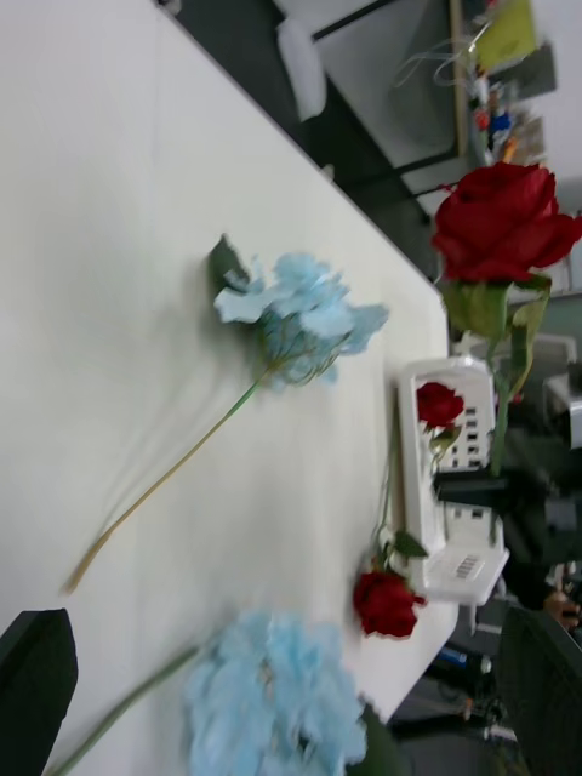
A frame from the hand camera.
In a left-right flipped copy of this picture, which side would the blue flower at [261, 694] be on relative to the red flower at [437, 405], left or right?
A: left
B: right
B
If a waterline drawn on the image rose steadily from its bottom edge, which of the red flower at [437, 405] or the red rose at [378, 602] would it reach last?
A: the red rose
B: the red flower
B
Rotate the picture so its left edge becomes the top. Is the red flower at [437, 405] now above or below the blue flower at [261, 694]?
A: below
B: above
A
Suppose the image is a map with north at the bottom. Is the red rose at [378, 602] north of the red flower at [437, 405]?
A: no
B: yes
B
